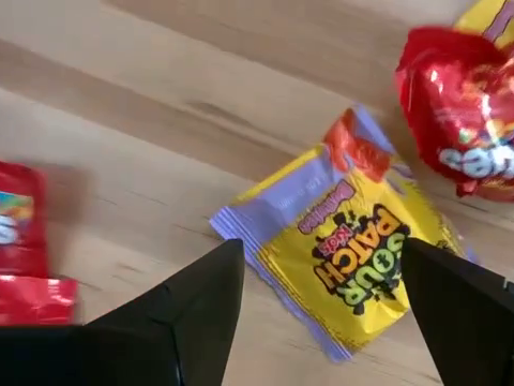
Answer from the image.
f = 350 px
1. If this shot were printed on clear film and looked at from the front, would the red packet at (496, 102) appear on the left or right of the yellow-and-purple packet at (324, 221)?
right
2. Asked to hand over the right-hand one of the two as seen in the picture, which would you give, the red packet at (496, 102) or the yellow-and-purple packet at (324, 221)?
the red packet
